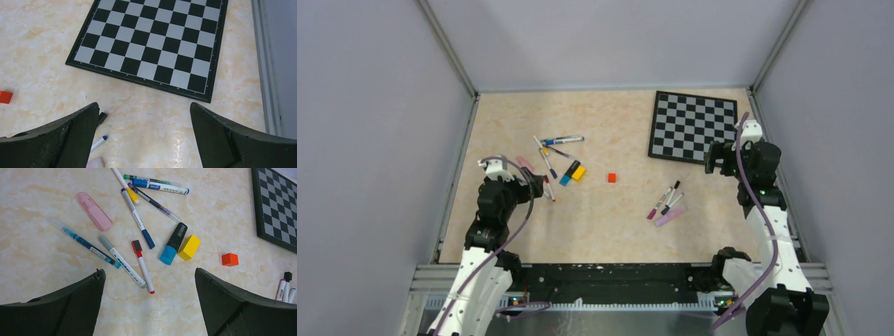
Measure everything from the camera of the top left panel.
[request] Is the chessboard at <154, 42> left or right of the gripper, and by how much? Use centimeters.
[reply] It comes to 1.7cm right.
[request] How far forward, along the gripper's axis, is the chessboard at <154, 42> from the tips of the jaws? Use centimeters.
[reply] Still 21.0cm.
